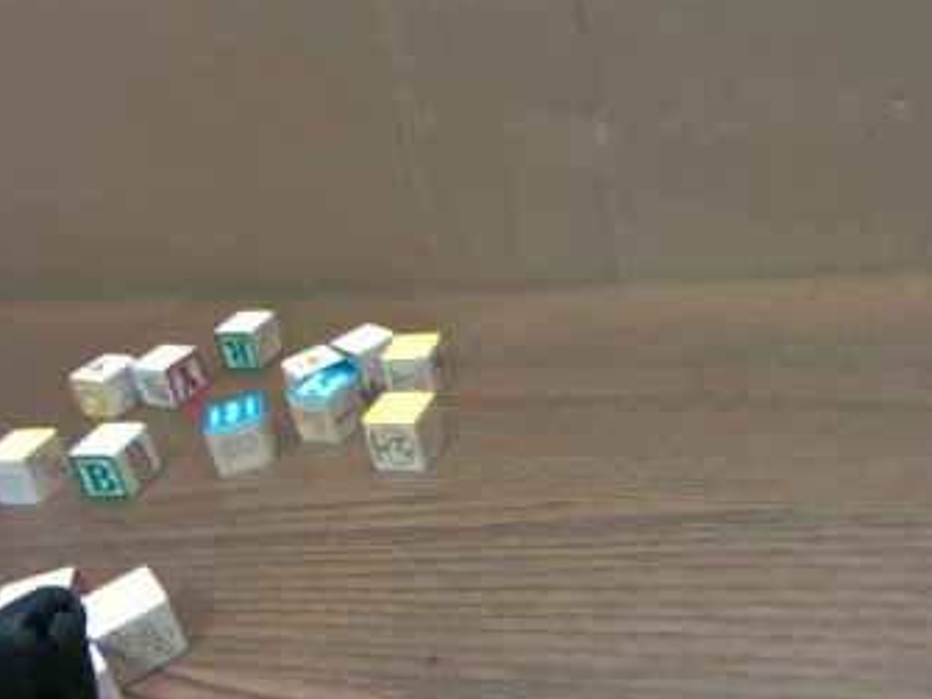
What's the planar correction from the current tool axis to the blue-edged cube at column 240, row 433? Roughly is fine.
left by 18 cm; down by 19 cm
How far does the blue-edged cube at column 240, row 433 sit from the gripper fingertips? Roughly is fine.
43 cm
